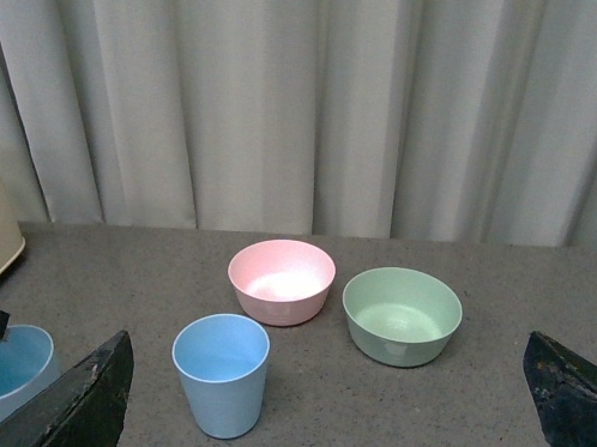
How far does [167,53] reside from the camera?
577 mm

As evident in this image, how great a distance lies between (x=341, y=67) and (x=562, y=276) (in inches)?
15.21

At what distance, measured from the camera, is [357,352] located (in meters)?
0.487

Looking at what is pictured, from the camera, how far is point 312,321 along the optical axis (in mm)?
526

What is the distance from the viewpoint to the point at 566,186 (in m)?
0.651

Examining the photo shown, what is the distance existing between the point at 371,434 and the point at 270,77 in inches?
16.06

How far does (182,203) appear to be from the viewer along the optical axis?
2.259ft

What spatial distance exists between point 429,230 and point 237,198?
286 mm

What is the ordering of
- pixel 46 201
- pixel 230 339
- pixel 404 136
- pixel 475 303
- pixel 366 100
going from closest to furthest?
pixel 230 339 < pixel 475 303 < pixel 366 100 < pixel 404 136 < pixel 46 201

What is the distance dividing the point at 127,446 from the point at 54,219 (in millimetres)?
441

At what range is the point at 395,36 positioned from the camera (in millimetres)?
554

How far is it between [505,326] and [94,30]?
59.2cm

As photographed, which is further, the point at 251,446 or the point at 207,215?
the point at 207,215

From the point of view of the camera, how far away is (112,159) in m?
0.660

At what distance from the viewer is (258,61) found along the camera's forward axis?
22.51 inches

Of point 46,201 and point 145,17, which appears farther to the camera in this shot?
point 46,201

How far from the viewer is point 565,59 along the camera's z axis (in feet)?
1.935

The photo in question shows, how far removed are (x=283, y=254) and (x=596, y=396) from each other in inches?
20.35

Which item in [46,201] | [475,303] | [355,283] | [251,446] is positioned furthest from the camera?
[46,201]

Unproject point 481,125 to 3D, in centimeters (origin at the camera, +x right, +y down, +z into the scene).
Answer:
(23.0, -12.4, 61.2)

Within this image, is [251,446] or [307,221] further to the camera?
[307,221]

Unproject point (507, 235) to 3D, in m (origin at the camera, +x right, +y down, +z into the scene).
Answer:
(0.312, 0.018, 0.722)

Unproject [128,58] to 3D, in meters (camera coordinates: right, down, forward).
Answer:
(-0.202, -0.197, 0.564)
